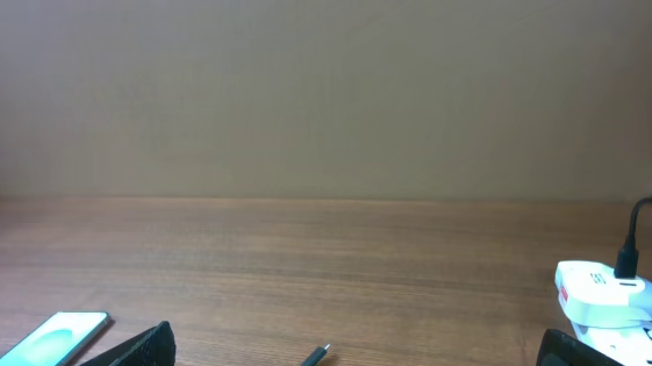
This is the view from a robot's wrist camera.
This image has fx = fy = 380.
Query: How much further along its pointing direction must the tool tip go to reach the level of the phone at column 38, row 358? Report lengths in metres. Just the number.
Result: 0.185
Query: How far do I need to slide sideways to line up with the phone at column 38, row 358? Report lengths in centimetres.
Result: 29.8 to the left
